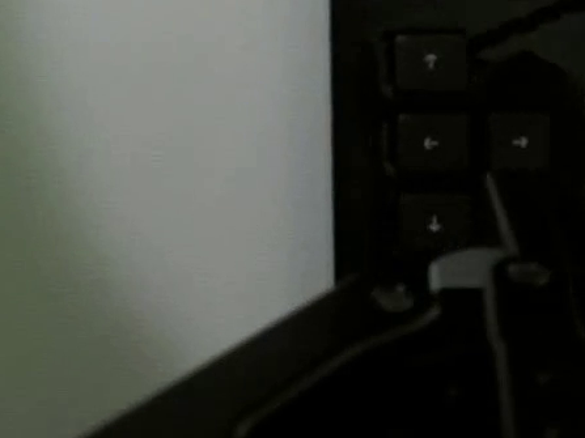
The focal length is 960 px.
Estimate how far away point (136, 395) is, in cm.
23.3
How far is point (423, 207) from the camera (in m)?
0.225
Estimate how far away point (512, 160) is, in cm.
22.5
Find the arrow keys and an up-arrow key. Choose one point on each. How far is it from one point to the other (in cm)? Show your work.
Arrow keys: pixel (432, 141), depth ≈ 22.5 cm
Up-arrow key: pixel (522, 139), depth ≈ 22.5 cm
Gap across the image ≈ 2.1 cm
Depth gap = 22.5 − 22.5 = 0.0 cm
Total distance = √(gap across the image² + depth gap²) = √(2.1² + 0.0²) = 2.1 cm
